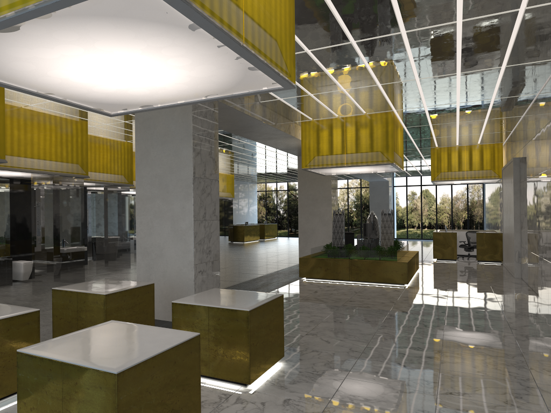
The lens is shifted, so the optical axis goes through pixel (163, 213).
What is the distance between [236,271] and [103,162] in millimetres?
7491

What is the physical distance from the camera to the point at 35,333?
656 cm

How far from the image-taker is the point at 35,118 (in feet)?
47.8

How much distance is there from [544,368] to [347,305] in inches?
208

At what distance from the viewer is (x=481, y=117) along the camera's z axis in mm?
16436

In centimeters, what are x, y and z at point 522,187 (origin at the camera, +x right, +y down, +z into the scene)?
(1299, -94, 1661)

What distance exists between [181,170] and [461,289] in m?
10.9

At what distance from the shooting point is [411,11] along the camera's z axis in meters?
7.72

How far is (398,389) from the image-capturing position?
650 cm

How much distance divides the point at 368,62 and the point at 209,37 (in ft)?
24.9

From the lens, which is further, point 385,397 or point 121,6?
point 385,397

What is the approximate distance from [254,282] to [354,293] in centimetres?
368

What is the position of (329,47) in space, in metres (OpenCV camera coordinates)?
(3.40, -3.40, 9.39)

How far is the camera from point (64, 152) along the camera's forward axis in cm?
1562

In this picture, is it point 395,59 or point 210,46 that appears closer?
point 210,46

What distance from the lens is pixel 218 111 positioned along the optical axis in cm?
1159

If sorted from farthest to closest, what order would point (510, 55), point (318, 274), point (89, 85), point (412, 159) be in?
point (412, 159) > point (318, 274) > point (510, 55) > point (89, 85)

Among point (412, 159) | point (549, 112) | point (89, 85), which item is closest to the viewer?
point (89, 85)

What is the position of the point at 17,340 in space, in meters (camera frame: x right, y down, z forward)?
(-2.01, 1.74, 6.30)

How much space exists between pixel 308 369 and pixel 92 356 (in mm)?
4375

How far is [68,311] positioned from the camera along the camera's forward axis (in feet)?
27.3

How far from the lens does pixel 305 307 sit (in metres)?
12.3

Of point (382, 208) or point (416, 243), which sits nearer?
point (416, 243)
